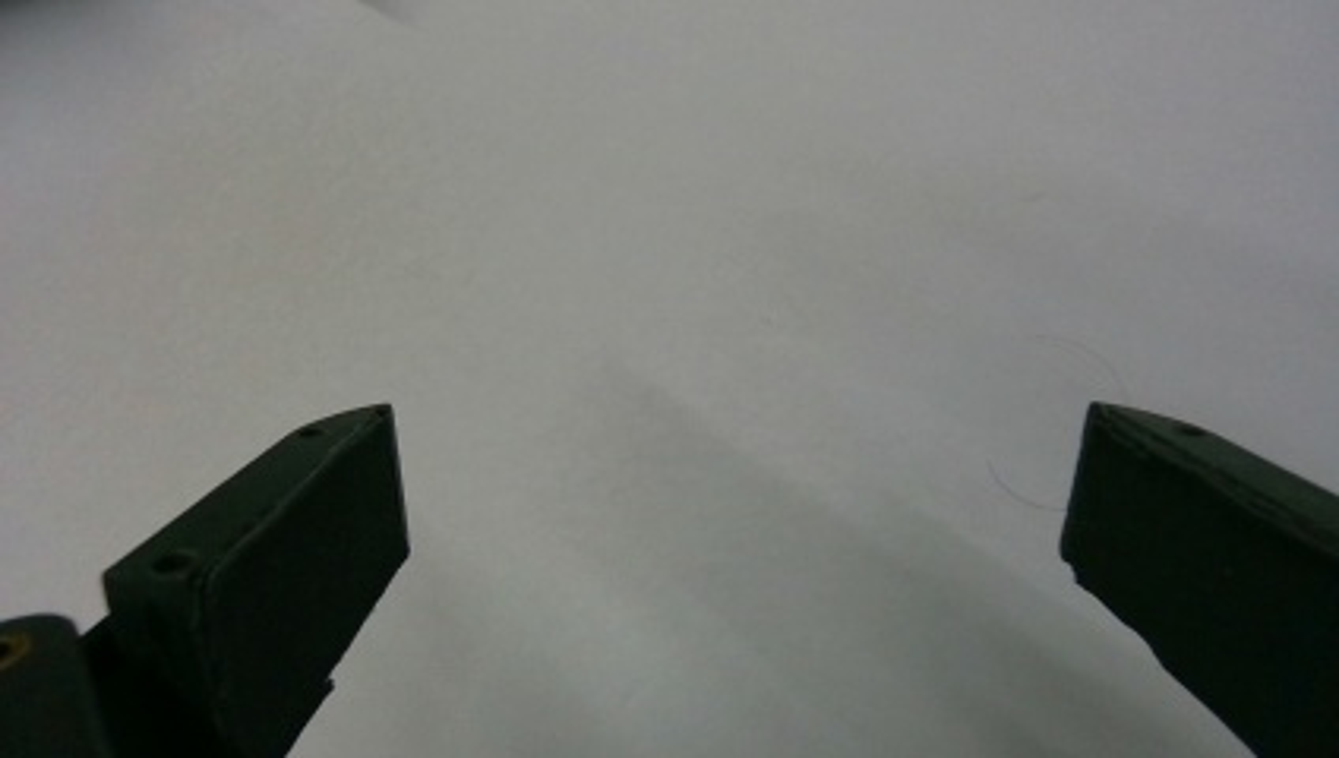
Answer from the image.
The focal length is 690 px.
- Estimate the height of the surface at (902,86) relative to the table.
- 0.0 centimetres
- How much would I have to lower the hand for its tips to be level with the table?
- 3.2 centimetres
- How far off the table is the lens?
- 13.3 centimetres
